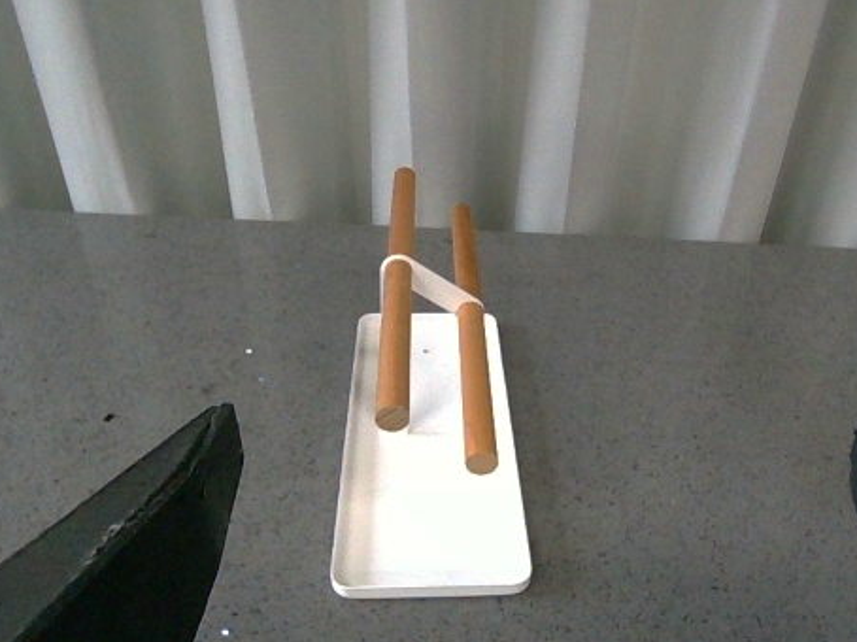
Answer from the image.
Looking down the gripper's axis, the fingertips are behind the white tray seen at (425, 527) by 218mm.
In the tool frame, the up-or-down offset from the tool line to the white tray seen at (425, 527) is 261mm down.
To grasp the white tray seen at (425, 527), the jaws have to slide left.
